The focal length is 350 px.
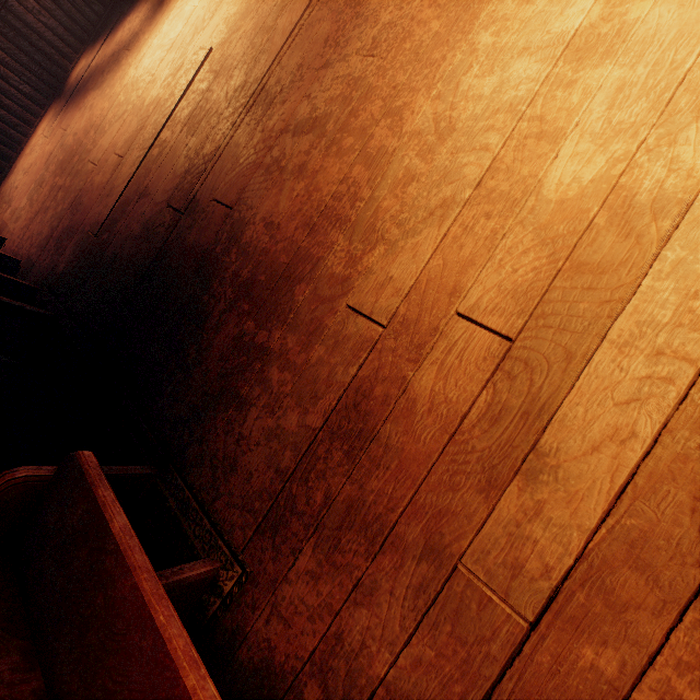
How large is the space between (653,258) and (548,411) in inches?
23.9

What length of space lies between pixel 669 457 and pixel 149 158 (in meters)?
3.99

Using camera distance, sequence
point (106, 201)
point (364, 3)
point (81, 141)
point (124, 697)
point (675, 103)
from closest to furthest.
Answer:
1. point (124, 697)
2. point (675, 103)
3. point (364, 3)
4. point (106, 201)
5. point (81, 141)

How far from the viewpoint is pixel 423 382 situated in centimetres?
141

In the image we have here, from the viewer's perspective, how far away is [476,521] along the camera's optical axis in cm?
119

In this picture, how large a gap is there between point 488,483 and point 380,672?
0.74 meters

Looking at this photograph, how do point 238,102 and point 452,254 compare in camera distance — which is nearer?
point 452,254

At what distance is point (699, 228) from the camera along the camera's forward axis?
112cm

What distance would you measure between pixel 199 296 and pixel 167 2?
13.9 ft

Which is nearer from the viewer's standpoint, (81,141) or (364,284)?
(364,284)

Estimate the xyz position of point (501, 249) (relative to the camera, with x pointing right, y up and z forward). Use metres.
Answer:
(0.61, 0.41, 1.42)

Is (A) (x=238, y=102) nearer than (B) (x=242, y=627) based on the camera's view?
No

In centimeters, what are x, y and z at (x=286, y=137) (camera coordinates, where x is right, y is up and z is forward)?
(-42, 139, 229)

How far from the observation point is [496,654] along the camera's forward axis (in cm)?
107

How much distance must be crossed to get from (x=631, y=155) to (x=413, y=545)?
5.37 feet

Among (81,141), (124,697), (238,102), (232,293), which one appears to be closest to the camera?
(124,697)

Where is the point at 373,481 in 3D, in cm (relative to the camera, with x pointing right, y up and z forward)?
(9, -52, 139)

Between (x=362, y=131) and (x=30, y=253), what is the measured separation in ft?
13.1

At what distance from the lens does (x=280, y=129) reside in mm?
2340

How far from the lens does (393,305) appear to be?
1.57 metres

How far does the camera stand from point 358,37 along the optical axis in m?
2.24

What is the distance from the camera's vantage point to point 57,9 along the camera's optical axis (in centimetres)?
471

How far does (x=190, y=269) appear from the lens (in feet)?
7.73
